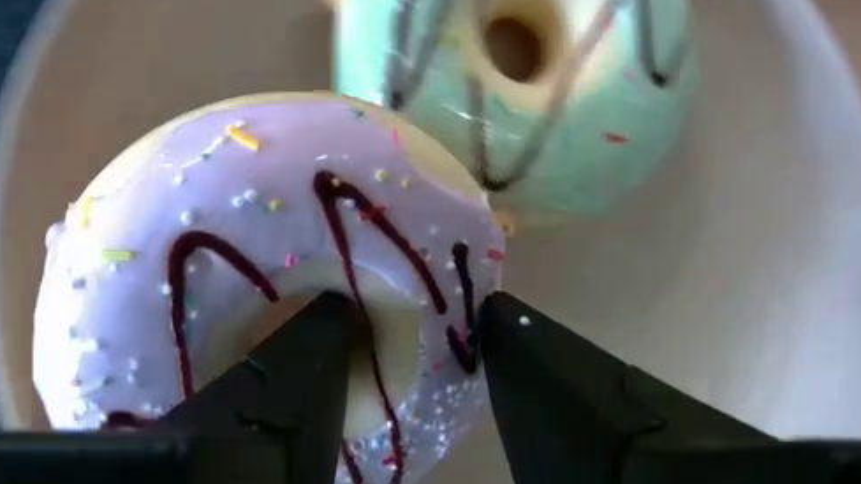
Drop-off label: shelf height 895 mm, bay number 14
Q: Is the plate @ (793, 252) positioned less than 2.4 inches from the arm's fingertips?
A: no
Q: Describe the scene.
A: Two frosted donuts, one light purple and one mint green, sit on a pale round dish. Both have dark drizzle and colorful sprinkles. Black gripper fingers reach in from the bottom, over the purple one.
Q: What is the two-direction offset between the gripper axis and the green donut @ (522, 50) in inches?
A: 0.9 inches to the right, then 1.9 inches up
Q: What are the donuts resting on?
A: A pale plate
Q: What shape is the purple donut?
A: It is a round ring with a hole in the middle.
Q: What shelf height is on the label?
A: 895 mm
